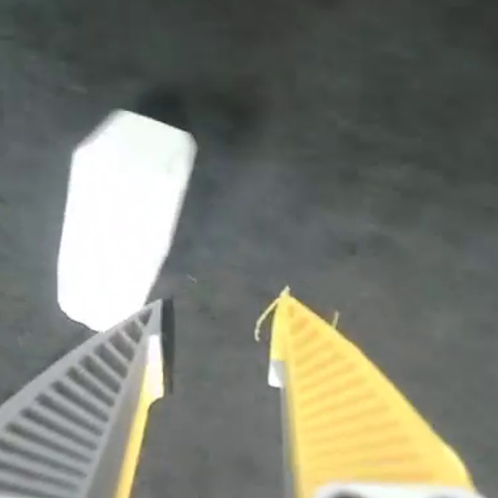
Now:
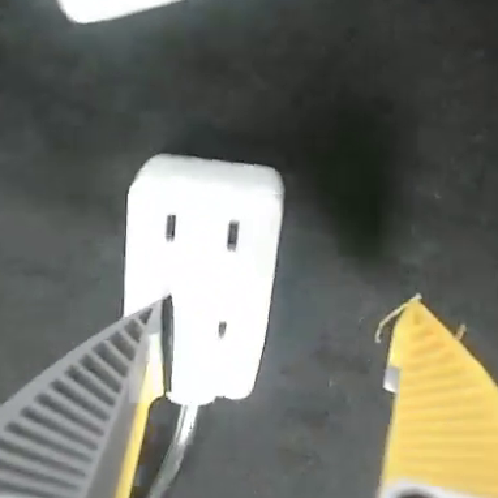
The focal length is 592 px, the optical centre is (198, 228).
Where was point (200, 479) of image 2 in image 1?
hidden
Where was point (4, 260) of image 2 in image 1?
out of view
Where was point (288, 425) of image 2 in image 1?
hidden
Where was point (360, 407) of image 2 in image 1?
[194, 304]
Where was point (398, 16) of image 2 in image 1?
out of view
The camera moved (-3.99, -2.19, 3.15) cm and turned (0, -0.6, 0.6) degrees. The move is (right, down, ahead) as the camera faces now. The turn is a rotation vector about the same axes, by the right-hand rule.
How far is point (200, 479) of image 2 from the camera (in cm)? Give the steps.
Same point in image 1: hidden, so can't triangulate
Depth by eye ≈ 16.7 cm
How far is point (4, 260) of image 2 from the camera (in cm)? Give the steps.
Same point in image 1: out of view, so can't triangulate
Depth by eye ≈ 14.6 cm
